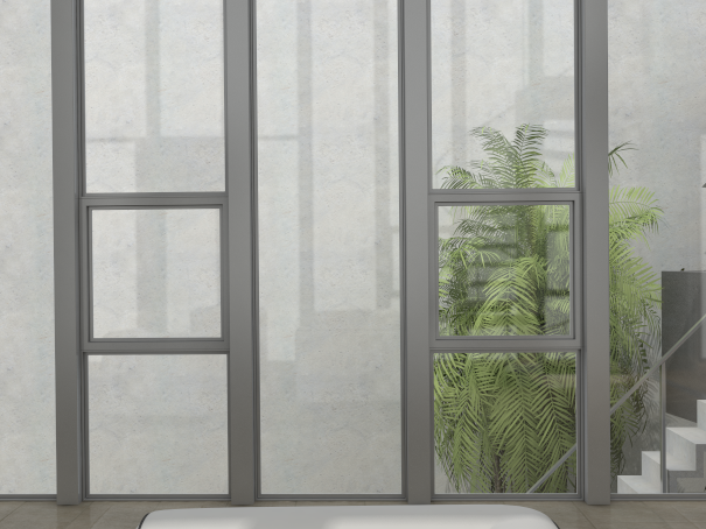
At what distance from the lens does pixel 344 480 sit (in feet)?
17.9

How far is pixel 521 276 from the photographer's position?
543cm

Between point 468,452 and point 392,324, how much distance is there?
78 cm

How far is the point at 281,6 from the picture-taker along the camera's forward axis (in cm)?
542

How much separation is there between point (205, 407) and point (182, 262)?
77 cm

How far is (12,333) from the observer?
5.44 metres

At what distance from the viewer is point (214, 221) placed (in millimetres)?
5434

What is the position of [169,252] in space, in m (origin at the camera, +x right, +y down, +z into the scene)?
(-0.97, -0.06, 5.44)

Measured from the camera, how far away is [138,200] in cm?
540

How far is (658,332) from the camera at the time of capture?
5430 millimetres

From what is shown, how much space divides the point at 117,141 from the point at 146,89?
1.04 ft

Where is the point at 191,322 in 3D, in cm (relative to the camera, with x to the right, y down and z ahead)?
(-85, 31, 544)

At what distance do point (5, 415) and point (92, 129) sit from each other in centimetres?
159

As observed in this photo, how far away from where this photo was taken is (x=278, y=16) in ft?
17.8

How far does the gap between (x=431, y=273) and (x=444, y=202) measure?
14.9 inches

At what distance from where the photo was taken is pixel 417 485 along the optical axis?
5327 mm

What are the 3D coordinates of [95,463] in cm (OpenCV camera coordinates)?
(-137, 106, 545)

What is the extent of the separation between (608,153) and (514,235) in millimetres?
649
